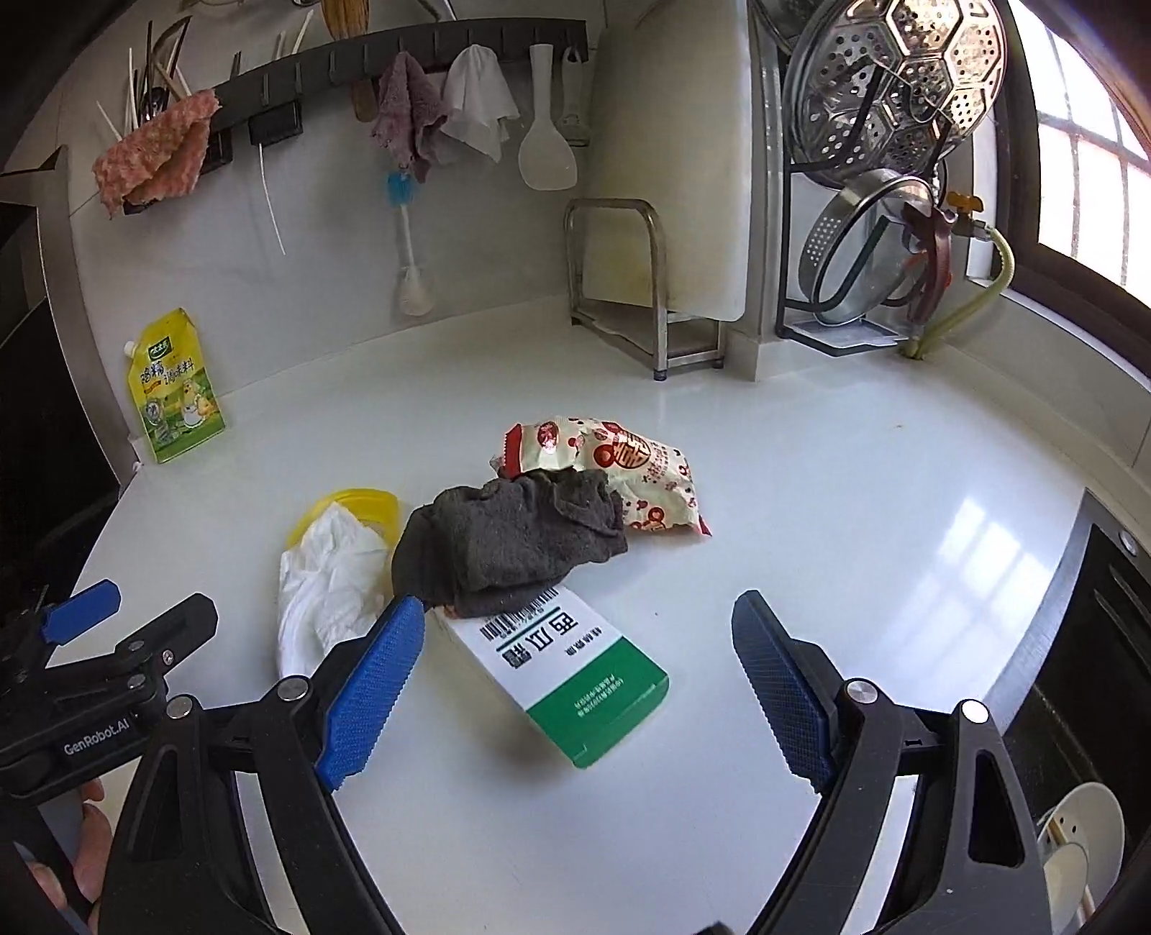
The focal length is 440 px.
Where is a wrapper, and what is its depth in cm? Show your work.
Location: (626, 468)
Edge pixels: (510, 429), (698, 506)
Size in the image = √((698 − 510)² + (506 − 429)²) = 203 px
Actual size ≈ 10.6 cm
Depth = focal length × actual size ÷ size in the image = 440 × 10.6 ÷ 203 = 23.0 cm
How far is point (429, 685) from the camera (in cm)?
18.0
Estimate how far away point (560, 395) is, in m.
0.394
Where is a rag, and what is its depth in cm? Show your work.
Location: (519, 547)
Edge pixels: (484, 484), (529, 602)
Size in the image = √((529 − 484)² + (602 − 484)²) = 126 px
Actual size ≈ 5.2 cm
Depth = focal length × actual size ÷ size in the image = 440 × 5.2 ÷ 126 = 18.2 cm
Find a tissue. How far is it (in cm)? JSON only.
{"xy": [331, 576], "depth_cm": 20.1}
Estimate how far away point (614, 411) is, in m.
0.363
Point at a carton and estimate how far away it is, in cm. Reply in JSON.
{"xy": [576, 669], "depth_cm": 15.7}
